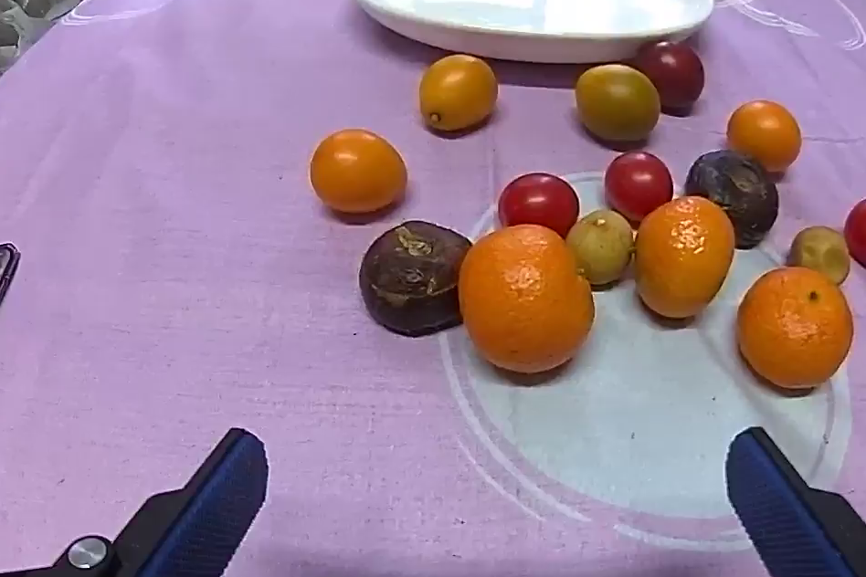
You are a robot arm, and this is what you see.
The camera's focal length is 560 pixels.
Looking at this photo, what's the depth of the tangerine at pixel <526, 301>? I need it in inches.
6.3 inches.
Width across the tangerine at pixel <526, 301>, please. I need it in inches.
1.5 inches.
